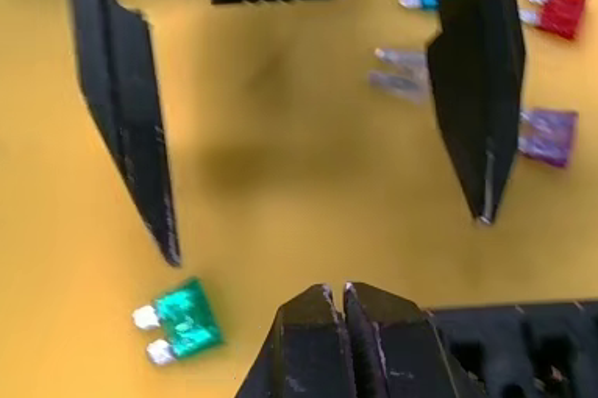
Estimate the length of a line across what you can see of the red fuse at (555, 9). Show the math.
Physical size ≈ 1.7 cm
Edges: (528, 1), (581, 17)
Apparent size = √((581 - 528)² + (17 - 1)²) = 55 px
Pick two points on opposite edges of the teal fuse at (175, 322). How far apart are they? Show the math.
Physical size ≈ 1.6 cm
Edges: (164, 295), (190, 356)
Apparent size = √((190 - 164)² + (356 - 295)²) = 66 px
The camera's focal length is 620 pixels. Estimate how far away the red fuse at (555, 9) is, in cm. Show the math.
Depth = focal length × physical size / apparent size = 620 × 1.7 / 55 = 19.2 cm
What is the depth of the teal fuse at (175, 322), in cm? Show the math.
Depth = focal length × physical size / apparent size = 620 × 1.6 / 66 = 15.0 cm
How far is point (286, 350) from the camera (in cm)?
7.3
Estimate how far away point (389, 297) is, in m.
0.096
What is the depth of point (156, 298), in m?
0.150
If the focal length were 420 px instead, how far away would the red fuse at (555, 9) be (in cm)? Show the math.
Depth = focal length × physical size / apparent size = 420 × 1.7 / 55 = 13.0 cm
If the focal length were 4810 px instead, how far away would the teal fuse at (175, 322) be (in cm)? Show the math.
Depth = focal length × physical size / apparent size = 4810 × 1.6 / 66 = 116.6 cm
